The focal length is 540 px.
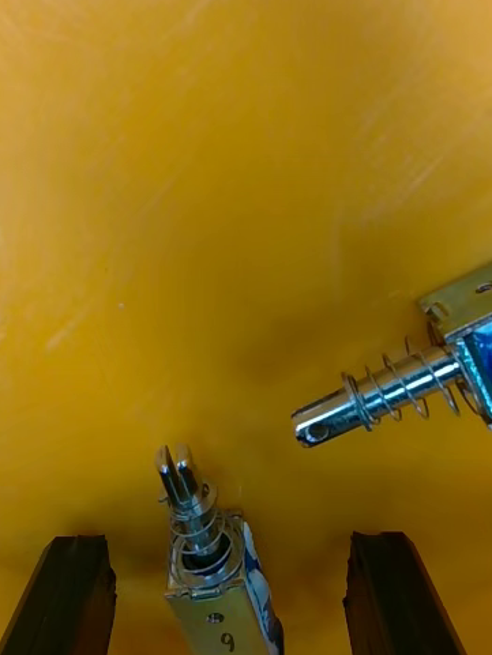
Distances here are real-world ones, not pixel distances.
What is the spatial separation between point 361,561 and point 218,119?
0.074 meters

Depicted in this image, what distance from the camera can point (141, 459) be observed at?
0.092 m

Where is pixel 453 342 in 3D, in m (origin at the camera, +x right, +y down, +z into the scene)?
(0.025, 0.002, 0.065)

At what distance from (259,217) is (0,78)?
0.035 metres

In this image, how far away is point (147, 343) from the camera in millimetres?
79

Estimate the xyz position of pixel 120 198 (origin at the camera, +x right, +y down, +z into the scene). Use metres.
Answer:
(-0.016, -0.017, 0.067)

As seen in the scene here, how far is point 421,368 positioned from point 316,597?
0.231 feet

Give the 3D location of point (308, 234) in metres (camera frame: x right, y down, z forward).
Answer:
(0.008, -0.012, 0.071)

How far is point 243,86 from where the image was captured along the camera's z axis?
0.061 m

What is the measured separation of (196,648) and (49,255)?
0.240 feet

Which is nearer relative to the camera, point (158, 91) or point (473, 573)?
point (158, 91)

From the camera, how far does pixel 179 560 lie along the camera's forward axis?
90mm

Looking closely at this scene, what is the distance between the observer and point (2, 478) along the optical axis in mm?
92

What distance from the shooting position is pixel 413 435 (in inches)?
3.67

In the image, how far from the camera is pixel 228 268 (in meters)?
0.073

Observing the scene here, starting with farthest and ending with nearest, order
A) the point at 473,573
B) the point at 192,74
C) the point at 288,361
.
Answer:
the point at 473,573, the point at 288,361, the point at 192,74

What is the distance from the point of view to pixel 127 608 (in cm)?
11.5

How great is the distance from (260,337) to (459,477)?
49 mm

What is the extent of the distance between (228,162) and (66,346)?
3.6 cm

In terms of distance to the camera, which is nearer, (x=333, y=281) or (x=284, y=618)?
(x=333, y=281)

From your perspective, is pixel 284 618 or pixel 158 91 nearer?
pixel 158 91

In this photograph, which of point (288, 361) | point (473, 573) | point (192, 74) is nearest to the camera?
point (192, 74)

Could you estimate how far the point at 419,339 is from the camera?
8.1 cm
